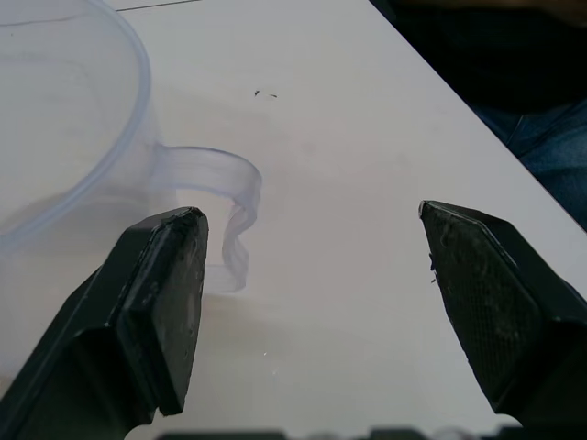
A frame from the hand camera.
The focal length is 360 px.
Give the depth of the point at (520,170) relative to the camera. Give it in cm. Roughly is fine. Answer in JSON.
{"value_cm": 24}
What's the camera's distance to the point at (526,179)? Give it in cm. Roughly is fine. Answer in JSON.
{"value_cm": 23}
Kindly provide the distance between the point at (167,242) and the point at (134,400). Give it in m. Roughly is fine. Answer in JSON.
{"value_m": 0.03}
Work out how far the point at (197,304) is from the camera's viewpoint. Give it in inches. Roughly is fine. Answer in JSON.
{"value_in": 3}
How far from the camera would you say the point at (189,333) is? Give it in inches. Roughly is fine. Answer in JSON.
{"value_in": 3}
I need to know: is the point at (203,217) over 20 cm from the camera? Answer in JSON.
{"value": false}
